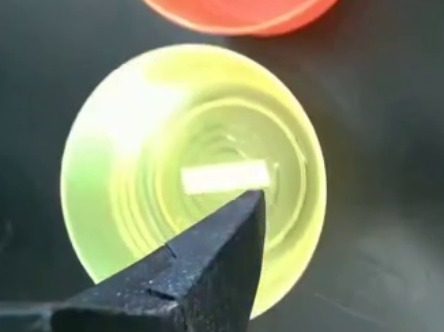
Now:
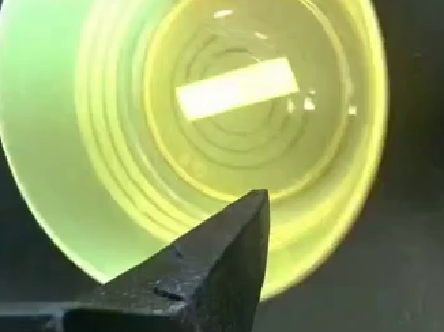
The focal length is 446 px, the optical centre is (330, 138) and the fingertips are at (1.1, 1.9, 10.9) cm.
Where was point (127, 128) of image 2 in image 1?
[140, 194]
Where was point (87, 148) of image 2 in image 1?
[113, 209]
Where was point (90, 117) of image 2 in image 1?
[117, 186]
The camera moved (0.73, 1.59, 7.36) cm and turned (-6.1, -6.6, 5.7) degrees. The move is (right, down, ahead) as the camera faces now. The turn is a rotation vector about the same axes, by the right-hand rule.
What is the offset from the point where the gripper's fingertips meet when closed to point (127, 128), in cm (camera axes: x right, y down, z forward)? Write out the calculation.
In image 1: (140, 194)
Lens distortion: small
With the camera's turn undone = (140, 194) rotated by (6.1, 6.6, -5.7) degrees = (203, 160)
Parallax in x = 203 - 127 = 76 px
Pixels from centre = 203 - 330 = -127 px
Depth = (focal length · move right - pixels from centre · move ahead) / parallax = (446 · 0.73 - (-127) · 7.36) / 76 = (325.58 - (-934.72)) / 76 = 1260.3 / 76 = 16.6 cm
Right of the camera = (x - centre x) · depth / focal length = (127 - 330) · 16.6 / 446 = -7.6 cm
Down from the camera = (y - centre y) · depth / focal length = (128 - 138) · 16.6 / 446 = -0.4 cm
From the fingertips = (right, down, depth) - fingertips = (-7.6, -0.4, 16.6) - (1.1, 1.9, 10.9) = (-8.7, -2.3, 5.7) cm
Between the fingers? no
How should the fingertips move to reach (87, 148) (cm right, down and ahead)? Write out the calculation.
In image 1: (113, 209)
Lens distortion: small
With the camera's turn undone = (113, 209) rotated by (6.1, 6.6, -5.7) degrees = (181, 176)
Parallax in x = 181 - 87 = 94 px
Pixels from centre = 181 - 330 = -149 px
Depth = (focal length · move right - pixels from centre · move ahead) / parallax = (446 · 0.73 - (-149) · 7.36) / 94 = (325.58 - (-1096.64)) / 94 = 1422.22 / 94 = 15.1 cm
Right of the camera = (x - centre x) · depth / focal length = (87 - 330) · 15.1 / 446 = -8.2 cm
Down from the camera = (y - centre y) · depth / focal length = (148 - 138) · 15.1 / 446 = 0.3 cm
From the fingertips = (right, down, depth) - fingertips = (-8.2, 0.3, 15.1) - (1.1, 1.9, 10.9) = (-9.3, -1.6, 4.2) cm
Between the fingers? no
